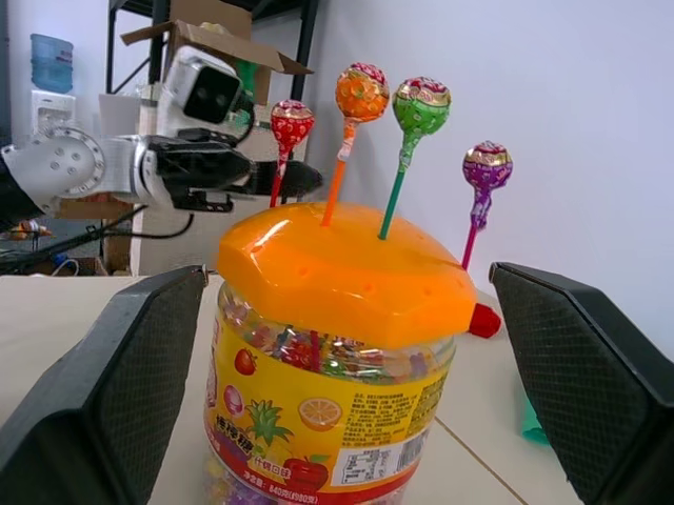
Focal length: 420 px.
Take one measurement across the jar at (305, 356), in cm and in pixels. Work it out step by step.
Actual size ≈ 11.2 cm
Endpoints: (212, 348), (448, 370)
Size in pixels = √((448 - 212)² + (370 - 348)²) = 237 px
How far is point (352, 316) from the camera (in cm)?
16.3
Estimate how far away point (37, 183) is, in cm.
30.6
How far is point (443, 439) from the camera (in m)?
0.356
